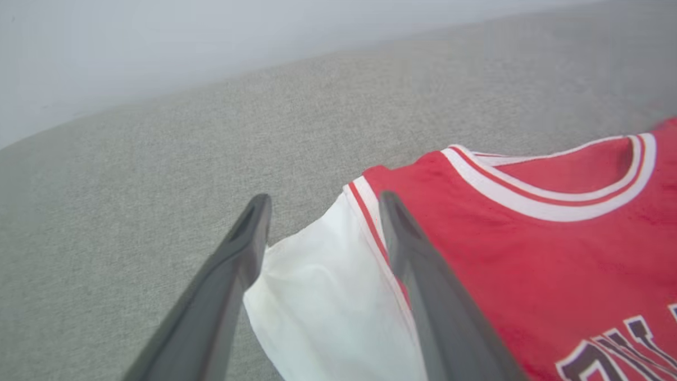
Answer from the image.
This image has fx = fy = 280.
Measured from the camera, the surface at [317, 121] is 24.8 centimetres away.
From the viewpoint of this photo, the surface at [364, 350] is 15.5 centimetres away.
Of the surface at [154, 12] and the surface at [482, 110], the camera is closer to the surface at [482, 110].
Weighing the surface at [236, 136] against the surface at [210, 226] for camera distance, the nearer is the surface at [210, 226].
Relative to the camera, the surface at [171, 142] sits at a depth of 25.4 centimetres.
The distance separating the surface at [210, 226] and the surface at [482, 110] is roughly 24.3 centimetres.
The surface at [236, 136] and the surface at [364, 350] are 19.8 centimetres apart.
